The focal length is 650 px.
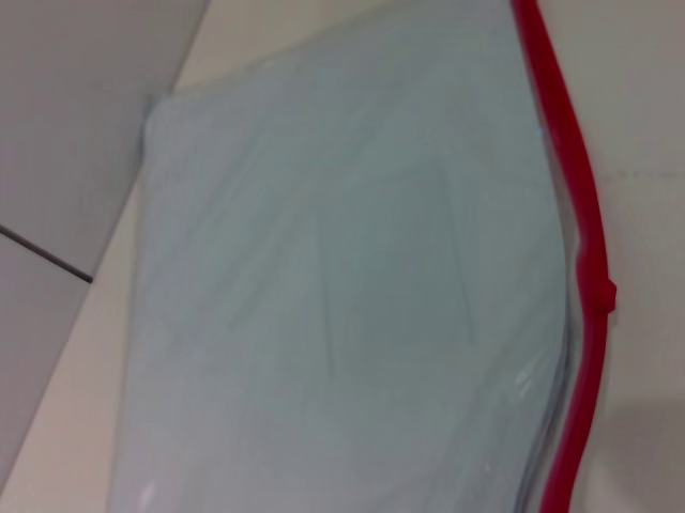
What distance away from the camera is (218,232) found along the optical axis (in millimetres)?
334

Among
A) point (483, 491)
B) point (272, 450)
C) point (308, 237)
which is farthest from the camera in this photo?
point (308, 237)

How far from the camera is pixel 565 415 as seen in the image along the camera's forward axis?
224mm

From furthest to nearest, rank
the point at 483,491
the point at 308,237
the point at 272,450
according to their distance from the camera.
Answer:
the point at 308,237 → the point at 272,450 → the point at 483,491

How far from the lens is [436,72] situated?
31.7 centimetres

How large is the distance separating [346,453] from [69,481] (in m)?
0.145

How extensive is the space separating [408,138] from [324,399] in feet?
0.417

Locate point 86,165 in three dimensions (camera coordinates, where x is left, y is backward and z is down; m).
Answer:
(0.135, -0.357, -0.051)

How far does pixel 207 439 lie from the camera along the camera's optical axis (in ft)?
0.931

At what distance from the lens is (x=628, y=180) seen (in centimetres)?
25.3

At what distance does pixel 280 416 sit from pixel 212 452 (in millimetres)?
35

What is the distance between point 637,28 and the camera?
281 millimetres

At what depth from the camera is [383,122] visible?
1.043 feet

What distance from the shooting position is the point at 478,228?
26.8 centimetres

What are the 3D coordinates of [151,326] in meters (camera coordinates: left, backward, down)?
(0.092, -0.328, 0.034)

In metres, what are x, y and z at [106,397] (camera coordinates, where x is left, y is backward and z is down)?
(0.112, -0.321, 0.068)

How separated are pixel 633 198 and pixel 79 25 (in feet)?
0.943

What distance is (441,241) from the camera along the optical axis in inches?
10.76

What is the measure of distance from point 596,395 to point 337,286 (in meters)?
0.114

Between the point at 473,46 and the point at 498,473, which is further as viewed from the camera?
the point at 473,46

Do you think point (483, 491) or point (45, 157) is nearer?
point (483, 491)

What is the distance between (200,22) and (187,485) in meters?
0.294

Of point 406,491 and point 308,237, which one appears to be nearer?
point 406,491
